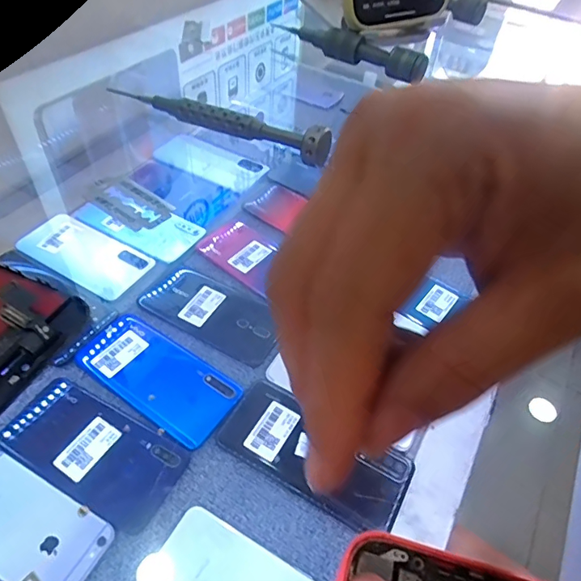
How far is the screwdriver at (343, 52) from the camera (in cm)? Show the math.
Edges: (273, 24), (425, 72)
Real size across the view ≈ 10.1 cm
Size in pixels = √((425 - 273)² + (72 - 24)²) = 159 px
Focal length ≈ 460 px
Depth = focal length · real size / size in pixels = 460 · 10.1 / 159 = 29.2 cm
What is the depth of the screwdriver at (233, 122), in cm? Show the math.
Edges: (110, 92), (332, 139)
Real size across the view ≈ 11.2 cm
Size in pixels = √((332 - 110)² + (139 - 92)²) = 227 px
Depth = focal length · real size / size in pixels = 460 · 11.2 / 227 = 22.7 cm
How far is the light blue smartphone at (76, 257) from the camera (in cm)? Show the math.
Edges: (32, 231), (134, 284)
Real size across the view ≈ 13.6 cm
Size in pixels = √((134 - 32)² + (284 - 231)²) = 115 px
Depth = focal length · real size / size in pixels = 460 · 13.6 / 115 = 54.4 cm
